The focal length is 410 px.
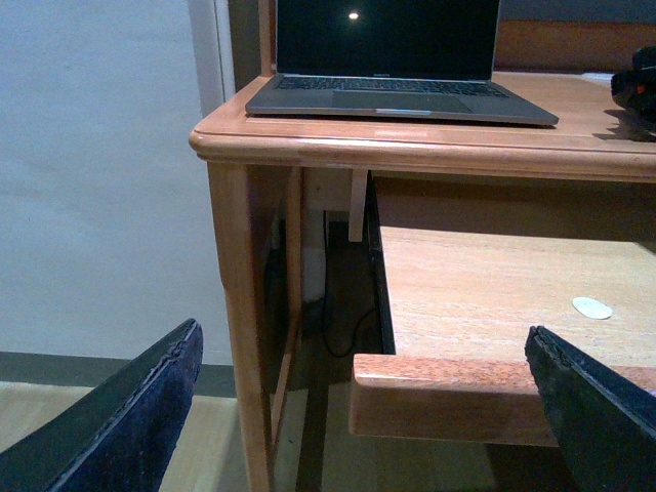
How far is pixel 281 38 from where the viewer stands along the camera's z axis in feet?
1.87

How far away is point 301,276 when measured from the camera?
1012 millimetres

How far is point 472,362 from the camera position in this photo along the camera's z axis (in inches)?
8.44

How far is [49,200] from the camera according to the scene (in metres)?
0.69

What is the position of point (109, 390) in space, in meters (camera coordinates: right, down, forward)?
(-0.039, 0.025, 0.073)

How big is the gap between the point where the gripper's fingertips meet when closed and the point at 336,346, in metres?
1.00

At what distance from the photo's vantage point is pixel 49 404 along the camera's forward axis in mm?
911

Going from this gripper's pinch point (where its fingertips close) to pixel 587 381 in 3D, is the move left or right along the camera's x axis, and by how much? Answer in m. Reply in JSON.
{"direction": "right", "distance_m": 0.042}

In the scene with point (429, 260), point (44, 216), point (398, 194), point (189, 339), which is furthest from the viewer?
point (44, 216)

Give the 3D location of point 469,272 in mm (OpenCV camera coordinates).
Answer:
(112, 16, 321)

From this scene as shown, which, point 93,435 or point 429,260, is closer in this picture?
point 93,435

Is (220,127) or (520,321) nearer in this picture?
(520,321)

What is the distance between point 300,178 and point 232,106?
1.339ft

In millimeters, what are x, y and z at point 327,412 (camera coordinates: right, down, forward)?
(0, 366, 932)

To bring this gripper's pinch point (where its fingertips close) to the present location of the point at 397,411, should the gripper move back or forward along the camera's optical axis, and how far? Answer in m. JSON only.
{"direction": "forward", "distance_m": 0.111}

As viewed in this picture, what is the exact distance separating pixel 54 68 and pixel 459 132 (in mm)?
581

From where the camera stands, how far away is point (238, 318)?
46.2cm

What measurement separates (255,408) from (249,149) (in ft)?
1.21

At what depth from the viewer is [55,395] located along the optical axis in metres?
0.93

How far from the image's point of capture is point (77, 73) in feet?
1.94

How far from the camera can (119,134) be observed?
2.094 feet

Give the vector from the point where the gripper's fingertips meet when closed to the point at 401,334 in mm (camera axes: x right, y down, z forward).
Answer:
(38, 31, 157)

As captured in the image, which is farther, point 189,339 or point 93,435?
point 189,339

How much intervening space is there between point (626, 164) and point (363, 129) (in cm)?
21.5

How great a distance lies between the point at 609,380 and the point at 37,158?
2.625 ft

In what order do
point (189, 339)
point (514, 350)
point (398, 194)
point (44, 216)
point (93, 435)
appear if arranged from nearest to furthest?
point (93, 435) → point (189, 339) → point (514, 350) → point (398, 194) → point (44, 216)

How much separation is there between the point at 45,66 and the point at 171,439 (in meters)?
0.69
